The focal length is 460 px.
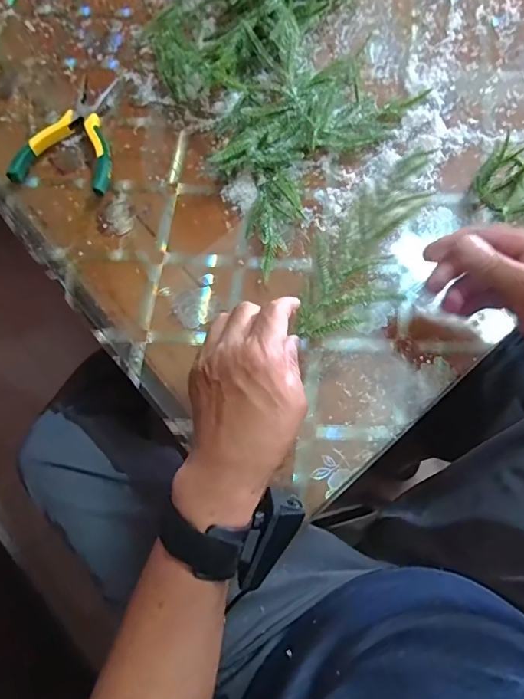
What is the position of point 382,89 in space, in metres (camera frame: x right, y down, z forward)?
(0.136, -0.293, 0.518)

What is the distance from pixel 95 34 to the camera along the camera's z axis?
1.803 feet

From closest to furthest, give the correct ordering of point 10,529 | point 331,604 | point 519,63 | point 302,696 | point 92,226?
1. point 302,696
2. point 331,604
3. point 92,226
4. point 519,63
5. point 10,529

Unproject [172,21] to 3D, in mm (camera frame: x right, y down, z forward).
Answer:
(-105, -386, 547)

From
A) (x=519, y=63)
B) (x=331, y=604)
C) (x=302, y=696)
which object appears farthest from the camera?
(x=519, y=63)

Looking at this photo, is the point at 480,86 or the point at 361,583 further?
the point at 480,86

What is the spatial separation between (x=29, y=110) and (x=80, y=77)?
6.9cm

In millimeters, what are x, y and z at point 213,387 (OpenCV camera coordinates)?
(-32, 25, 310)

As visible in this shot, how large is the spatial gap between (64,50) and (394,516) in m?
0.68

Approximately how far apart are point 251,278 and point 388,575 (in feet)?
1.03

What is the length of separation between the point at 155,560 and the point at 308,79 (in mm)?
500

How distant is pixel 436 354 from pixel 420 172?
197mm

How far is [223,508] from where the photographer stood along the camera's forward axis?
299mm

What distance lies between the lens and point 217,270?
46.1 cm

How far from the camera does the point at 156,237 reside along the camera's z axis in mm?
473

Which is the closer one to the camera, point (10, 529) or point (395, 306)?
point (395, 306)

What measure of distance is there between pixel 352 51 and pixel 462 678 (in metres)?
0.60

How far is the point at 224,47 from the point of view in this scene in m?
0.48

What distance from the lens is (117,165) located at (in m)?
0.50

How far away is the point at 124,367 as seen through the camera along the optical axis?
0.44m

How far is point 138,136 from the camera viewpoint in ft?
1.66

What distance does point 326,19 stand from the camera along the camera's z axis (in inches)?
21.51

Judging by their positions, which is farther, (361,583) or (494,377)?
(494,377)
